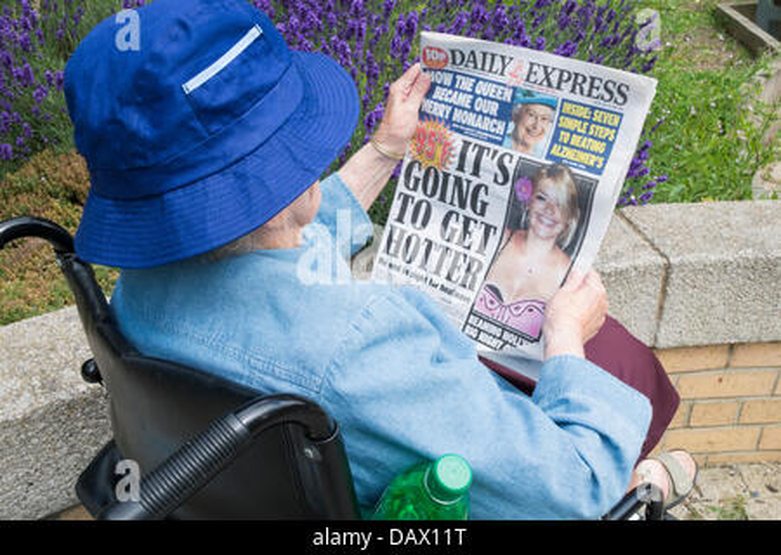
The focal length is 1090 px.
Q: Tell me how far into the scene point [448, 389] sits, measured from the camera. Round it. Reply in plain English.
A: From the lens, point [448, 389] is about 0.98 meters away.
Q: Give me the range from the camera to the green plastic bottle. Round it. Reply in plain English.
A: The green plastic bottle sits 0.95 meters from the camera.
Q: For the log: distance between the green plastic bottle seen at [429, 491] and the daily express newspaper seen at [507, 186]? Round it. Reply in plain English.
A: The segment joining the green plastic bottle seen at [429, 491] and the daily express newspaper seen at [507, 186] has a length of 0.41 meters.
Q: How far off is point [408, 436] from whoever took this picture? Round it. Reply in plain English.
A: Point [408, 436] has a depth from the camera of 0.97 meters.
